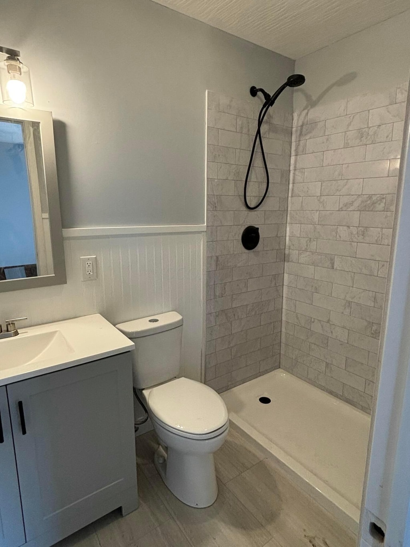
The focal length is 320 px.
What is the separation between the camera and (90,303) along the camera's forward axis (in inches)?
70.1

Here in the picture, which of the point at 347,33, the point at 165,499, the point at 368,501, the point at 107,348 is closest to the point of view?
the point at 368,501

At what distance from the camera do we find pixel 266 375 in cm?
271

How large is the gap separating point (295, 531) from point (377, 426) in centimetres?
142

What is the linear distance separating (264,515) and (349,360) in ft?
3.85

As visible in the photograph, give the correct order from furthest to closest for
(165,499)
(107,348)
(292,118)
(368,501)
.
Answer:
(292,118)
(165,499)
(107,348)
(368,501)

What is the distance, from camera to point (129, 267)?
6.17 ft

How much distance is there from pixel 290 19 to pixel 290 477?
260 centimetres

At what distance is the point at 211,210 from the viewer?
83.9 inches

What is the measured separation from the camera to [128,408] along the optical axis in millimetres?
1467

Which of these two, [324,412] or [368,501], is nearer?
[368,501]

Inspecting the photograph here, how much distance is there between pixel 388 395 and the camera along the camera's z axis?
43 centimetres

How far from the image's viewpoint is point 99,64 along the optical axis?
1.62 m

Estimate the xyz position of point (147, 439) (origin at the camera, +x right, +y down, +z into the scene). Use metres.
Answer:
(-0.37, 1.05, 2.04)

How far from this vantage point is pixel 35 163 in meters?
1.50

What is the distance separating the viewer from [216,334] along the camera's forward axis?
233cm

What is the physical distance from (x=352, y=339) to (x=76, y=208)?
1961 millimetres

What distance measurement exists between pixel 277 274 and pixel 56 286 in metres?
1.66

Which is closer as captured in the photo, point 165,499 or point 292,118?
point 165,499

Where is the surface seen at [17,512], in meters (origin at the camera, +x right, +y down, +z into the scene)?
(-0.73, 0.93, 1.25)

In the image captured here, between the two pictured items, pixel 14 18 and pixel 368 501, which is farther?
pixel 14 18

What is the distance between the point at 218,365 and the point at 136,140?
5.30ft

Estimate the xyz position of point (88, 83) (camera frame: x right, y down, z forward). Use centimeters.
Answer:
(-58, -95, 160)
